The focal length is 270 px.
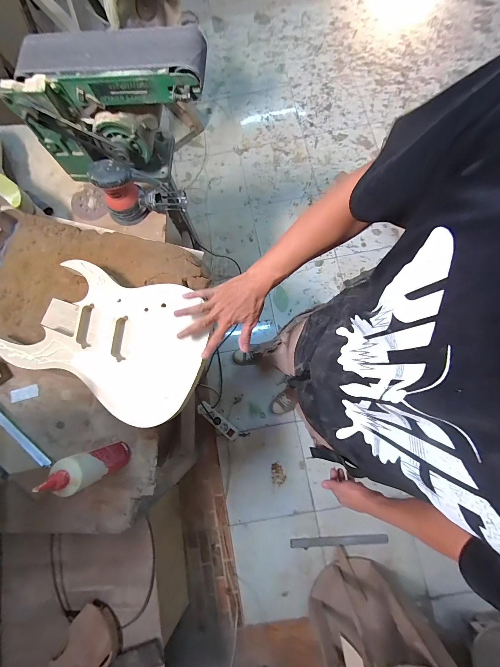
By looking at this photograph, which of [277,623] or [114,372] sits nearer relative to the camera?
[114,372]

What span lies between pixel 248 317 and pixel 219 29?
7.668 feet

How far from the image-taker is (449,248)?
0.678ft

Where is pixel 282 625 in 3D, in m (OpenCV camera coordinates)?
(0.140, 1.288, 1.216)

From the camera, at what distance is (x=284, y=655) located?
1149 millimetres

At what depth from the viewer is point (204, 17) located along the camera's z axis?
1.760 meters

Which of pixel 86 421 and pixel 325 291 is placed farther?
pixel 325 291

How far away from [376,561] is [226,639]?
717 mm

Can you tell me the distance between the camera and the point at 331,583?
46.60 inches

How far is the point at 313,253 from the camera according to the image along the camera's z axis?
0.449m

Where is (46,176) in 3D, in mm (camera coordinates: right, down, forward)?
(-620, -474, 811)

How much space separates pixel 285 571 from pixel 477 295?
58.43 inches

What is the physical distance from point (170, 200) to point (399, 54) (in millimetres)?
2097

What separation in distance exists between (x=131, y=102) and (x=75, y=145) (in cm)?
21.1

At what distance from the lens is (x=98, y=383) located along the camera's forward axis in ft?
1.764

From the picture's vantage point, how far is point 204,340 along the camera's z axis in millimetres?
561

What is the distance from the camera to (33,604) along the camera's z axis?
3.301 feet

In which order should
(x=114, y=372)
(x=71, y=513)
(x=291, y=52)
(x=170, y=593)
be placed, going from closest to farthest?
(x=114, y=372) → (x=71, y=513) → (x=170, y=593) → (x=291, y=52)

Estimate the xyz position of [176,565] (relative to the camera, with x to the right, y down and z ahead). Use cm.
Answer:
(-32.1, 100.3, 117.4)

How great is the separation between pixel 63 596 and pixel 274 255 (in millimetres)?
1359

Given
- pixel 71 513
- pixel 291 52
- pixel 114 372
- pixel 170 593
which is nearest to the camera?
pixel 114 372

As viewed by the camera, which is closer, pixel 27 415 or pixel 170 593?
pixel 27 415

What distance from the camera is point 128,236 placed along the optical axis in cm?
66.0
